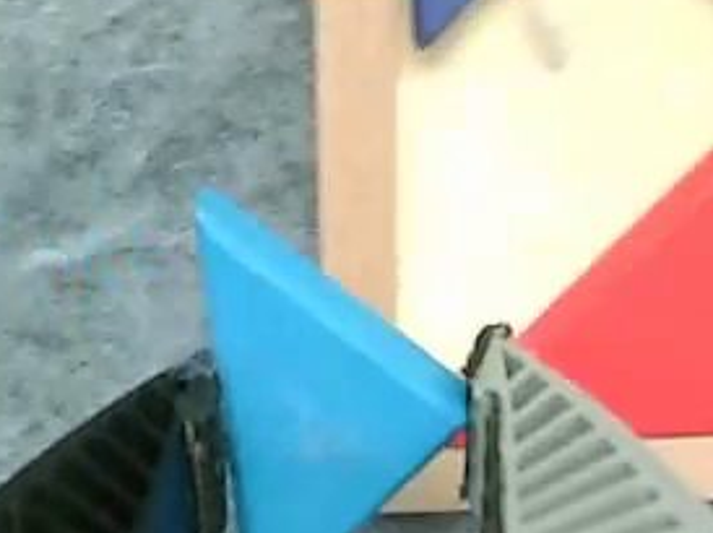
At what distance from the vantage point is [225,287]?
0.128 m

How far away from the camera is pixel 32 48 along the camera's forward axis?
0.150m

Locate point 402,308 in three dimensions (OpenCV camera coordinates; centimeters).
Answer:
(0.6, 0.6, 15.7)

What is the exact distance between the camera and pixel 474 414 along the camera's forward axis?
0.393ft

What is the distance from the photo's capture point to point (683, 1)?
0.485ft

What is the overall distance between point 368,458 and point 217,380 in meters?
0.019

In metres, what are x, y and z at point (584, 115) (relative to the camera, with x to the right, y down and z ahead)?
(0.029, -0.019, 0.151)

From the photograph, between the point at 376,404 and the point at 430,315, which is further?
the point at 430,315

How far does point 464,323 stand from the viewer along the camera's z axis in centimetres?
15.8

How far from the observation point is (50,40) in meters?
0.149

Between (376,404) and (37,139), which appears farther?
(37,139)

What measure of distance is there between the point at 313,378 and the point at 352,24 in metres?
0.045

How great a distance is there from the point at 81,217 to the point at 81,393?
0.084 feet

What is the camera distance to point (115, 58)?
15.0 centimetres

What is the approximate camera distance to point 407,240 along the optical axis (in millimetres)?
154

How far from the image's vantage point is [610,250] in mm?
155

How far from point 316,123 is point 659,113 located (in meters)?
0.044

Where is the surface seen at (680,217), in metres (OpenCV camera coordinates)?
(0.041, -0.006, 0.150)

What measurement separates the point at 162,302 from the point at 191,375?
0.108 ft

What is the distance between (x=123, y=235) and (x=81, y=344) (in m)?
0.017
